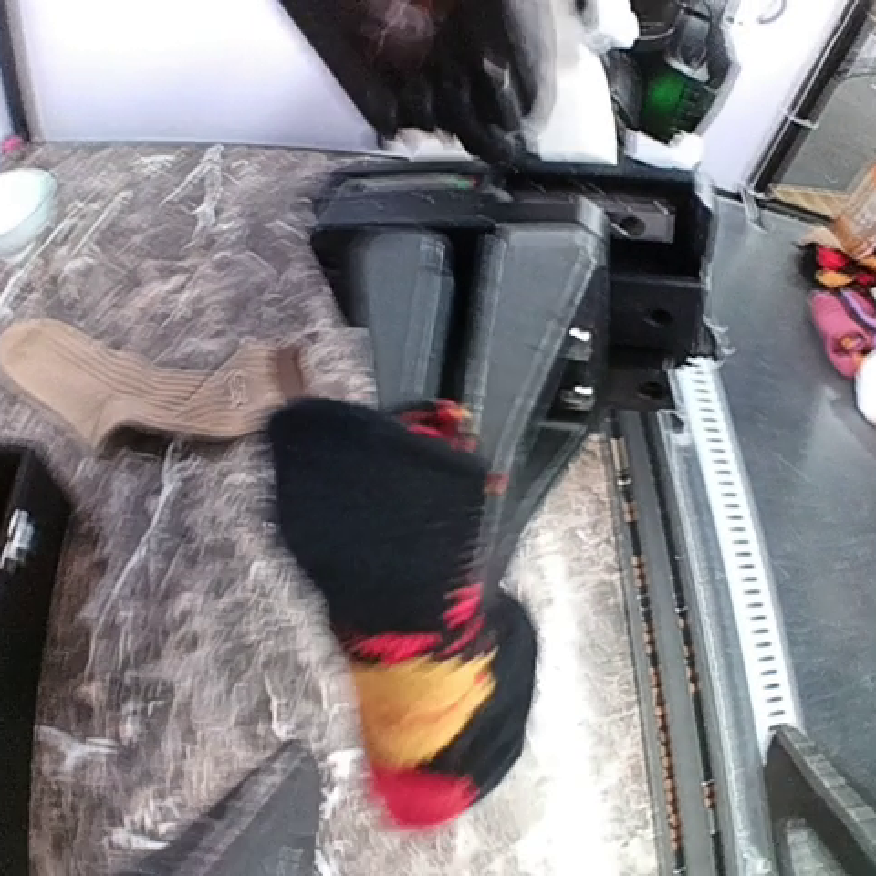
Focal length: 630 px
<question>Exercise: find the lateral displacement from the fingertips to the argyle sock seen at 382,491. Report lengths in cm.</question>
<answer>2.5 cm to the left</answer>
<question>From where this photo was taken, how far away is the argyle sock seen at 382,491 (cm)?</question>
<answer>About 9.1 cm</answer>
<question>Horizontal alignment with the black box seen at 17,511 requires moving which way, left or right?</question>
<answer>Left</answer>
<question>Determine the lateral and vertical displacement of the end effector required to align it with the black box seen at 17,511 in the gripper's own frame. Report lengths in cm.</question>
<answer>30.0 cm to the left and 6.3 cm down</answer>
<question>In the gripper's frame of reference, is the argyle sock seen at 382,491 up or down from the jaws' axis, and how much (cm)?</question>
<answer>4.3 cm up</answer>
